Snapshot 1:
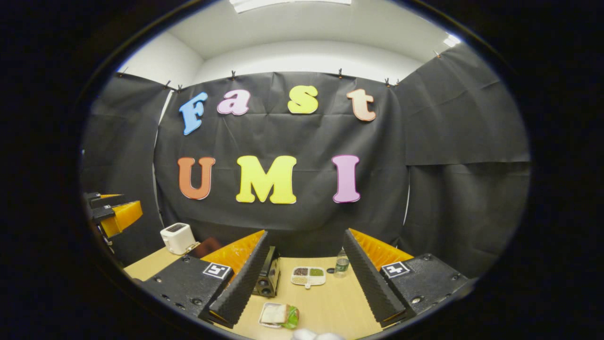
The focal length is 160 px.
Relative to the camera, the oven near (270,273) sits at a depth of 41cm.
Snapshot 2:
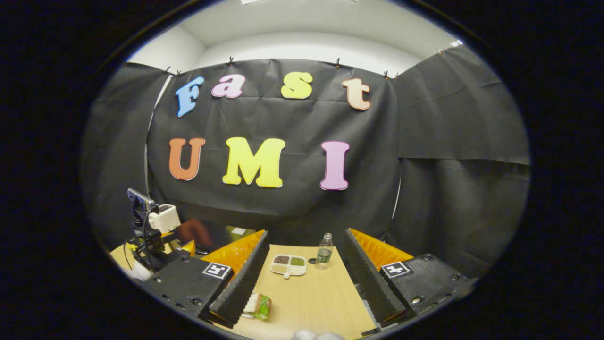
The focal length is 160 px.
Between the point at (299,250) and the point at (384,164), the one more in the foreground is the point at (299,250).
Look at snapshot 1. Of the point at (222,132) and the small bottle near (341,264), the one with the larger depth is the point at (222,132).
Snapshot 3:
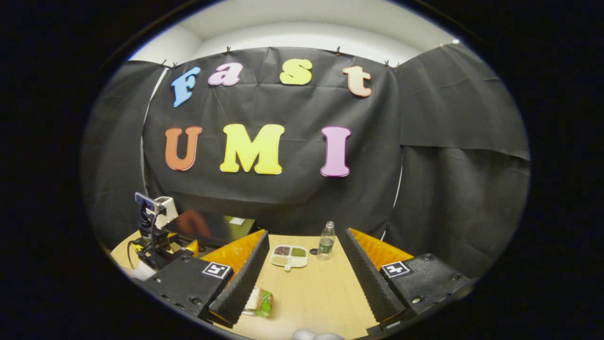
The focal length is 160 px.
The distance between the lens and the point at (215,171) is 75cm.
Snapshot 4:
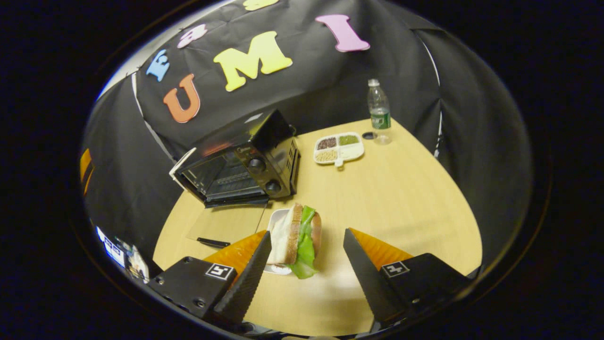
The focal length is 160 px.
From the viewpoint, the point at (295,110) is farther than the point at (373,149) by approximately 23cm.
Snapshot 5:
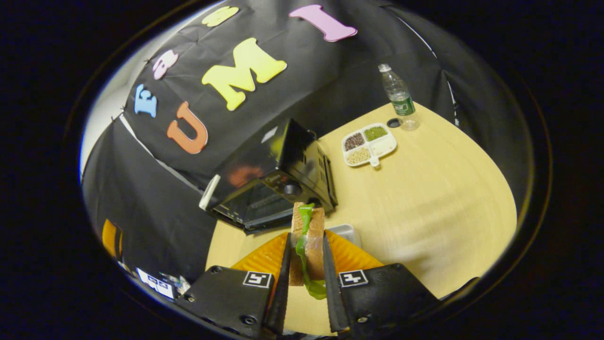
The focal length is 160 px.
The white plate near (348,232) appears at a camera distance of 27cm.
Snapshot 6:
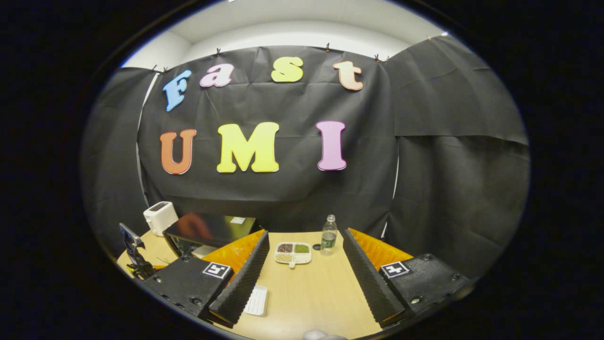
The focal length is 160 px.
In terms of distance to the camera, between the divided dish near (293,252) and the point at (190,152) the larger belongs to the point at (190,152).
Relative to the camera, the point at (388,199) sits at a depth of 89cm.
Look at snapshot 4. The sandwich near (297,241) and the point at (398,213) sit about 22cm from each other.
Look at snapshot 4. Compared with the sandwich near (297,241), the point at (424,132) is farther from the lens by 45cm.
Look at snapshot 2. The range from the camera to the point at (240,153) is 81cm.
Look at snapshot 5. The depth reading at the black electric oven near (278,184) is 27cm.
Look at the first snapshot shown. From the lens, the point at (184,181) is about 76cm away.
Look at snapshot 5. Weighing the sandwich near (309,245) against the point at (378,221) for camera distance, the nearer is the sandwich near (309,245).
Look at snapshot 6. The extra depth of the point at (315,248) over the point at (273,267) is 13cm.
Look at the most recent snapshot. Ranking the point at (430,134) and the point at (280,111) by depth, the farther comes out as the point at (280,111).
